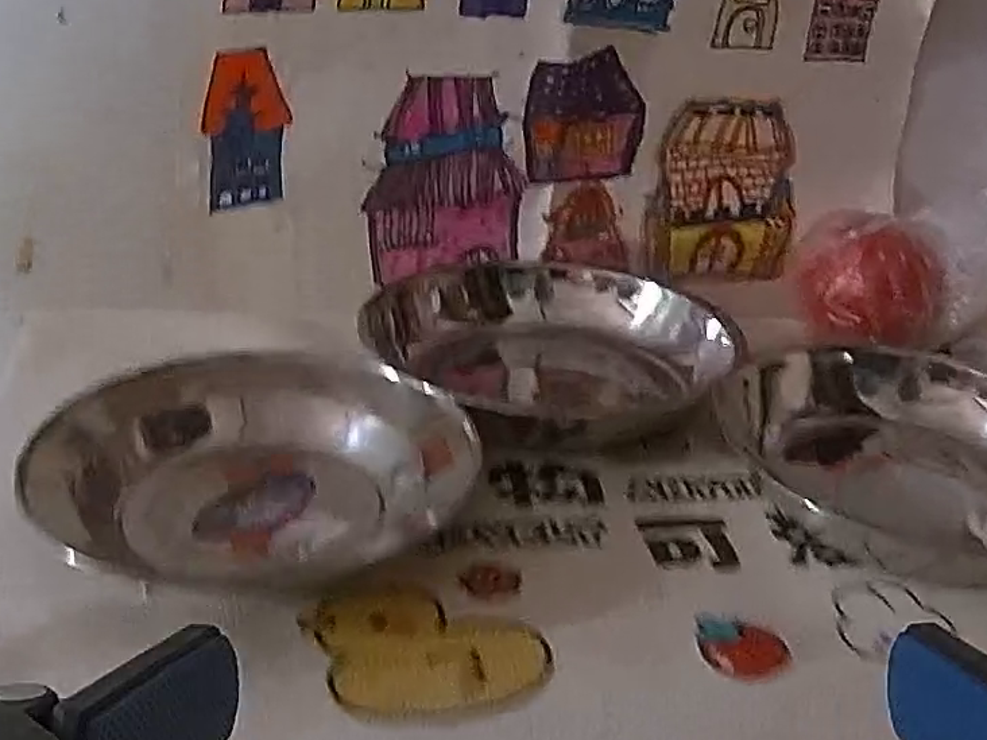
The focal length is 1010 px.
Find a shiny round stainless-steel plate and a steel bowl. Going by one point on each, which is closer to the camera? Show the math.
Shiny round stainless-steel plate: pixel (554, 353), depth ~ 45.3 cm
Steel bowl: pixel (929, 469), depth ~ 39.1 cm
Depths: 39.1 < 45.3
Closer to the camera: steel bowl
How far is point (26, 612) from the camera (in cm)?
27.3
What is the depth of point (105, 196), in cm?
47.1
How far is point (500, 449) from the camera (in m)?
0.400
